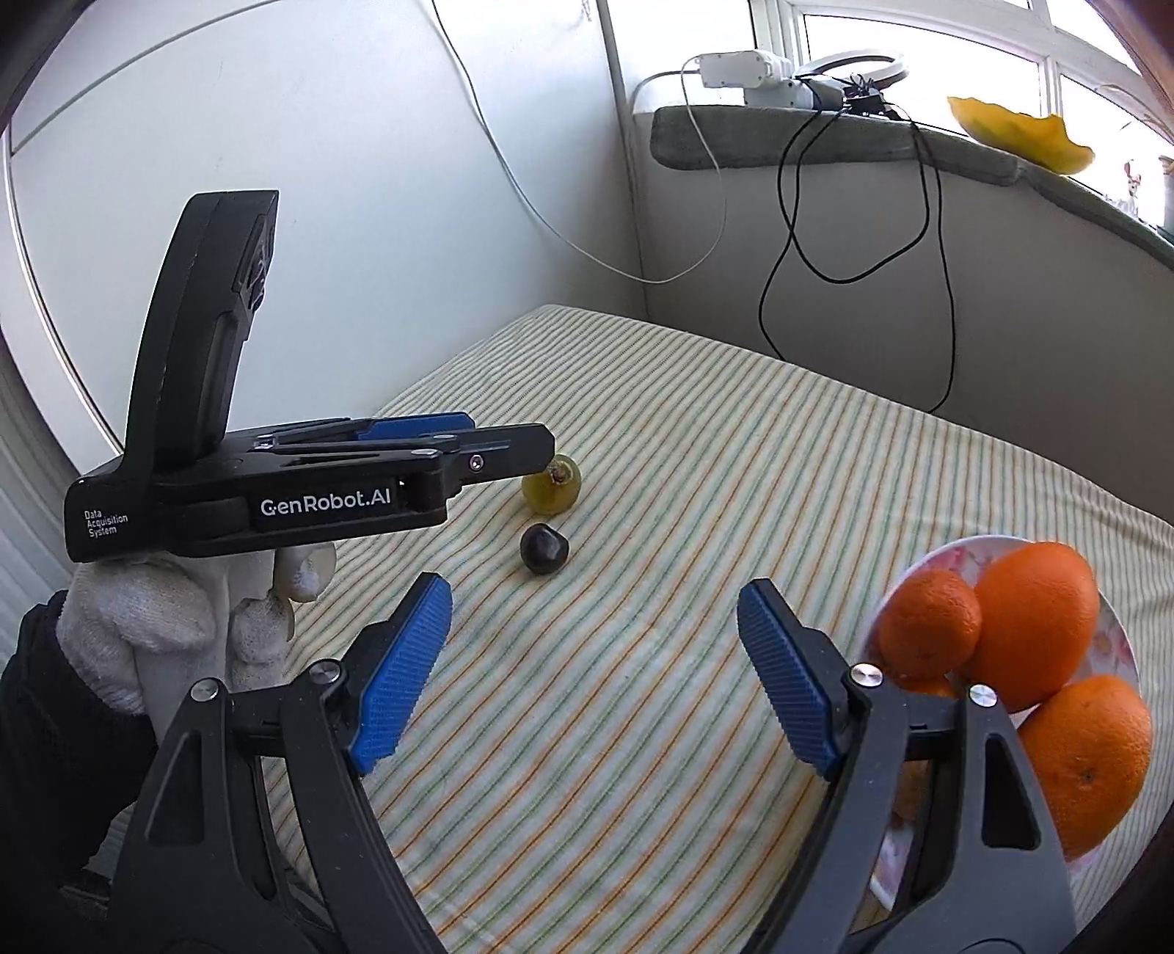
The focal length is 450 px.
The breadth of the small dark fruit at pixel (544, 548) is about 0.025 m.
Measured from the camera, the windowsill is 0.375 m away.
